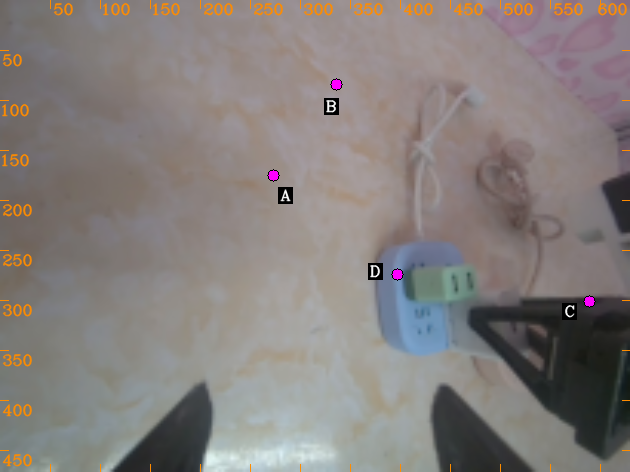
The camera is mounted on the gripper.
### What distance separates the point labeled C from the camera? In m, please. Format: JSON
{"result_m": 0.203}

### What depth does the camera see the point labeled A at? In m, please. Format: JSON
{"result_m": 0.250}

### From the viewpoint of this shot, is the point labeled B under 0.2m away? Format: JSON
{"result": false}

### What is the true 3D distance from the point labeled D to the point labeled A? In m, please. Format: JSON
{"result_m": 0.139}

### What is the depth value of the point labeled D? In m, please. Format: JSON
{"result_m": 0.262}

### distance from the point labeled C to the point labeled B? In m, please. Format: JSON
{"result_m": 0.274}

